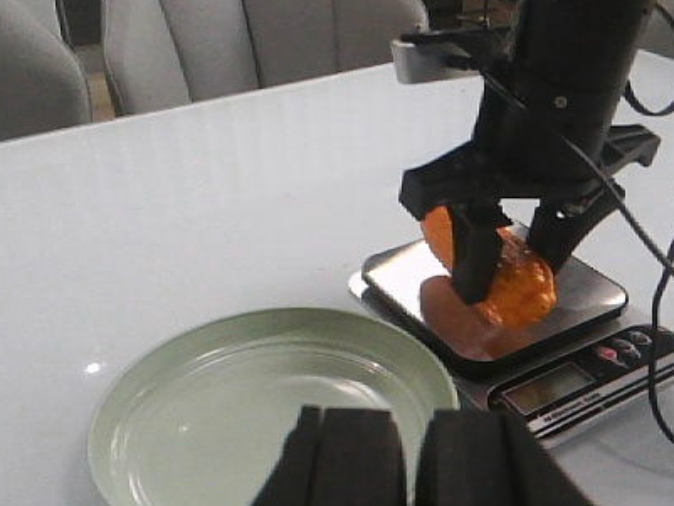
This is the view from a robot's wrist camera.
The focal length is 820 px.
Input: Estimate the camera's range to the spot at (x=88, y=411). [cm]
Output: It's about 50.4 cm away.
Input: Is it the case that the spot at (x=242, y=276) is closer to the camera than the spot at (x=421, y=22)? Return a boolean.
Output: True
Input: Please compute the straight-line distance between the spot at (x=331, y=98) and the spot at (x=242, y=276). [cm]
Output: Close to 37.9 cm.
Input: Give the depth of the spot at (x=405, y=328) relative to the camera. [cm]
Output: Approximately 51.5 cm.
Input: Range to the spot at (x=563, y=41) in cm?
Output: Around 36.9 cm.
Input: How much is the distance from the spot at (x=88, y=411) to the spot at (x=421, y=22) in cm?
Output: Around 88.9 cm.
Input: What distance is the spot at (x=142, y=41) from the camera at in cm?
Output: It's 113.4 cm away.
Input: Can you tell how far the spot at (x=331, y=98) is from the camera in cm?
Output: Maybe 94.9 cm.
